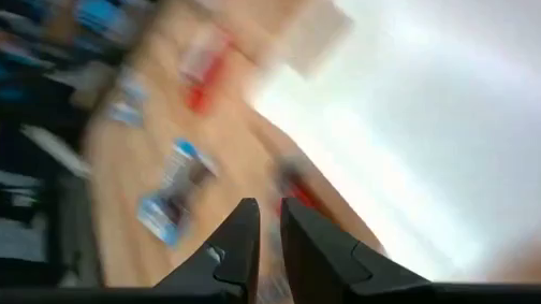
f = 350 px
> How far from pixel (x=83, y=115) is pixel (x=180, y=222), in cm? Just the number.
47.8
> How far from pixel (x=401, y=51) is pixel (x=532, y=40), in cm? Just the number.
8.9
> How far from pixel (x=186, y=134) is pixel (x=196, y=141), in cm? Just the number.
3.0
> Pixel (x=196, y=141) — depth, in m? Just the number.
0.432
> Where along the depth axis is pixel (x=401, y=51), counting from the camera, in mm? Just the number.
282
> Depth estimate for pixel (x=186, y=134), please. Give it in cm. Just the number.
45.3
